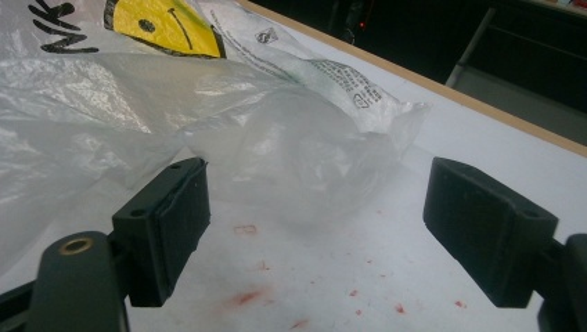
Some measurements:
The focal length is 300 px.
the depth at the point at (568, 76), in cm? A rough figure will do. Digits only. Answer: 128
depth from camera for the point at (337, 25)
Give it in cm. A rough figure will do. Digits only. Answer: 182
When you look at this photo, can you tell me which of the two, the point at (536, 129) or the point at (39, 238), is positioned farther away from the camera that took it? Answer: point at (536, 129)
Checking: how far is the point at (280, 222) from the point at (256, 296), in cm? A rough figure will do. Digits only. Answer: 5
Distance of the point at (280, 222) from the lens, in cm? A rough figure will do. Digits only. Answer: 20
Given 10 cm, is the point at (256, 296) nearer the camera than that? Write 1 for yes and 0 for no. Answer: 0
